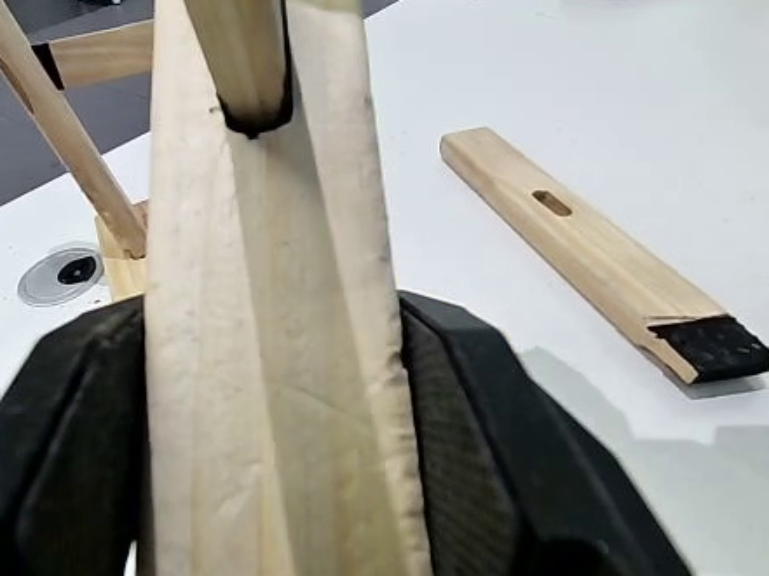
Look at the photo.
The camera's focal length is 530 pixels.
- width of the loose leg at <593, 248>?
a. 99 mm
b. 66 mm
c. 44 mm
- c
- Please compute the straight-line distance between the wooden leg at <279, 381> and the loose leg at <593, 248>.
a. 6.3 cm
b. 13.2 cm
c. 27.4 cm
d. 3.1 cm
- c
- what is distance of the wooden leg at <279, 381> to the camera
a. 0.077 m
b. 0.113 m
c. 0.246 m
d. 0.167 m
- a
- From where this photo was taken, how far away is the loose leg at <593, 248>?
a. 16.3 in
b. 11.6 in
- b
